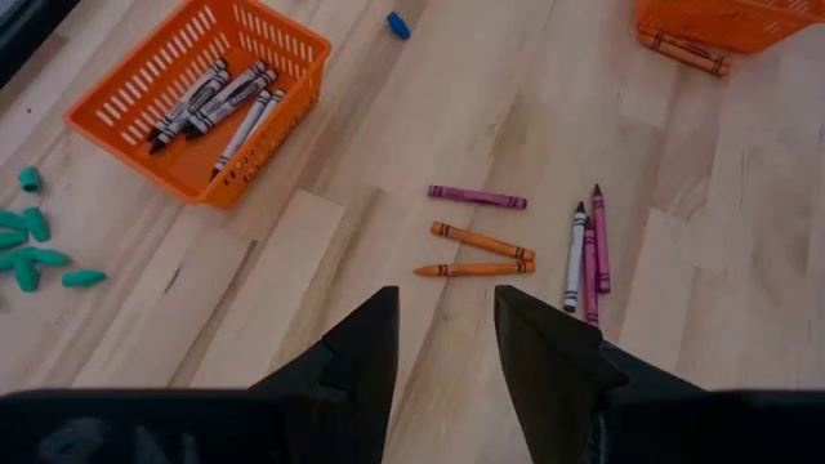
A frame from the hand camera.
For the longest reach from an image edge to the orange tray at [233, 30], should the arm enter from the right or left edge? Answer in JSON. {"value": "right"}
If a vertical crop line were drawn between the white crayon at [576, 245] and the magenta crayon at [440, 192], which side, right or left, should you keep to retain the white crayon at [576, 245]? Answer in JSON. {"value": "right"}
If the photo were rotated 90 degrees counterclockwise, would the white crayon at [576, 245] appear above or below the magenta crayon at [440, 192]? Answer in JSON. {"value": "above"}
